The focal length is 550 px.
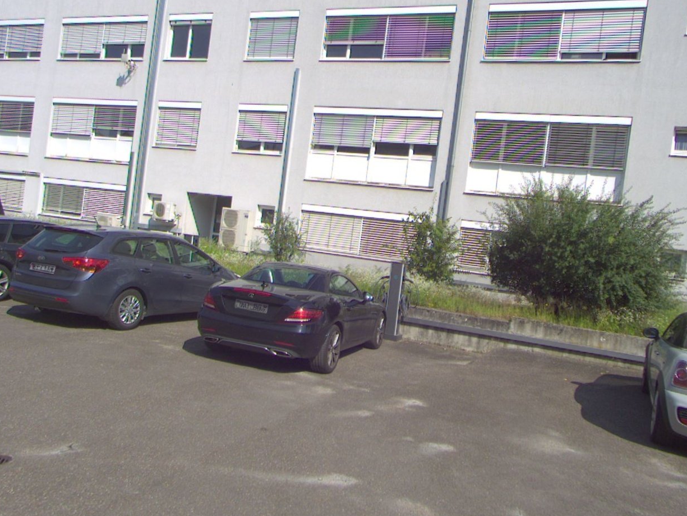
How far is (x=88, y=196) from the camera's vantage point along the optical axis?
2163 centimetres

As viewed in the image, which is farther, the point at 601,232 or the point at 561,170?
the point at 561,170

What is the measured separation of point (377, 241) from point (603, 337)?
8478mm

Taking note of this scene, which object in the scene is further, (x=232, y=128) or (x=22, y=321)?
(x=232, y=128)

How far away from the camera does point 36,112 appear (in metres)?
22.7

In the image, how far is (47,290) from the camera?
790cm

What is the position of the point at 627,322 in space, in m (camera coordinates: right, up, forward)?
(5.20, -1.12, 9.96)

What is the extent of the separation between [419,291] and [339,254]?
6677 millimetres

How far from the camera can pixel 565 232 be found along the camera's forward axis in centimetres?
1036

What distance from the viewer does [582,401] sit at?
23.8ft

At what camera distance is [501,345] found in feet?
33.9

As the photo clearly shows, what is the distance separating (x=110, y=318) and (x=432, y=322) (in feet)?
19.0

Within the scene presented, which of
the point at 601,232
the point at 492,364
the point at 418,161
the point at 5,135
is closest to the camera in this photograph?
the point at 492,364

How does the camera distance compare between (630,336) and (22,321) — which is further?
(630,336)

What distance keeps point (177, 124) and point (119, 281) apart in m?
13.2

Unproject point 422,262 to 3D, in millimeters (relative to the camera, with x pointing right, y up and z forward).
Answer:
(2057, -112, 14316)

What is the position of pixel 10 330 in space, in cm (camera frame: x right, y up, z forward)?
(-444, -94, 751)

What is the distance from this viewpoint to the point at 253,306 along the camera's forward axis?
6887 mm

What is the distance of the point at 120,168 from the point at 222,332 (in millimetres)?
16083

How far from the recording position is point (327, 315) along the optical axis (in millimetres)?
6874

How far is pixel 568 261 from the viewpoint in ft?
33.9

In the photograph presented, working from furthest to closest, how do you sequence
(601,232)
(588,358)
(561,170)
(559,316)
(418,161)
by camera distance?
(418,161)
(561,170)
(559,316)
(601,232)
(588,358)

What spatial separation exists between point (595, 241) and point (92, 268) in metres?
8.57
